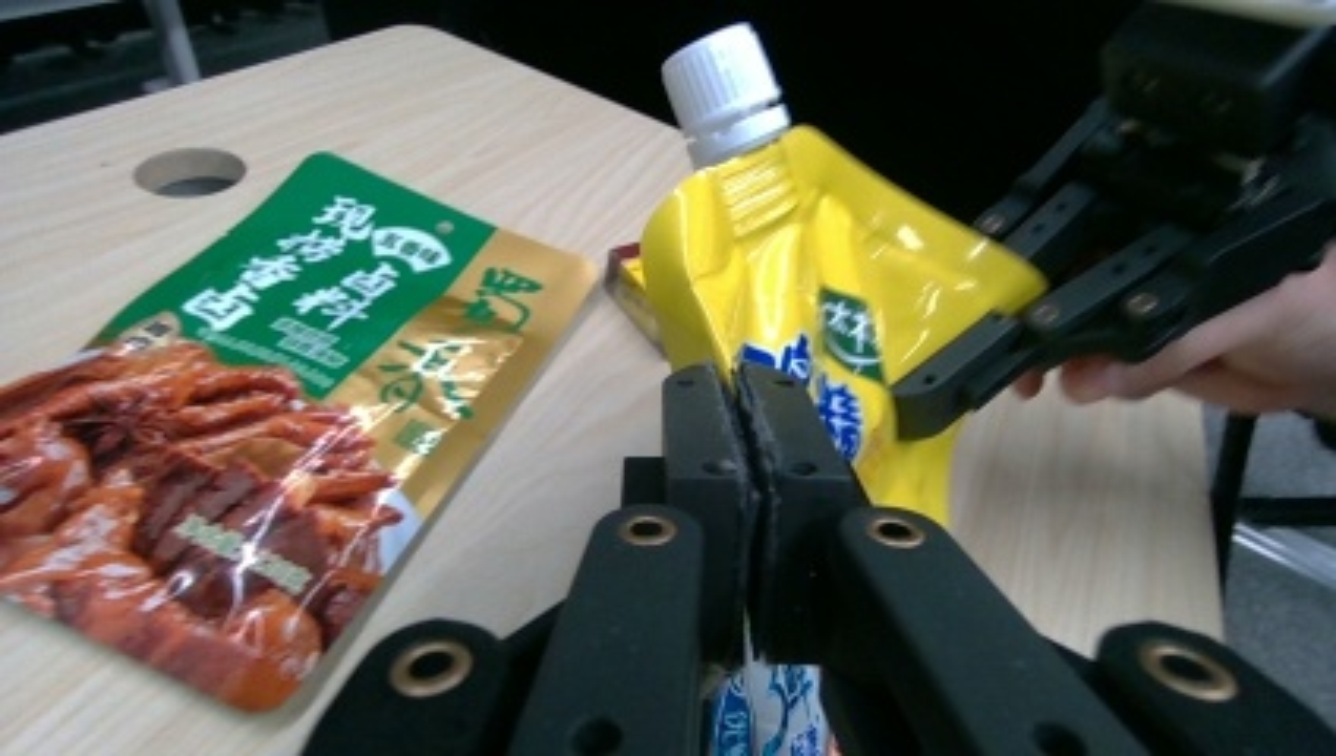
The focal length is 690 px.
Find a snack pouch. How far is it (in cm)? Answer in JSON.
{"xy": [237, 452], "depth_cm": 23.4}
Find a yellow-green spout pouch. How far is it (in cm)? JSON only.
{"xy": [817, 278], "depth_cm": 14.9}
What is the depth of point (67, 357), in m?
0.259
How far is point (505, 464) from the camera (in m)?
0.262
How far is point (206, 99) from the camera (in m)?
0.401
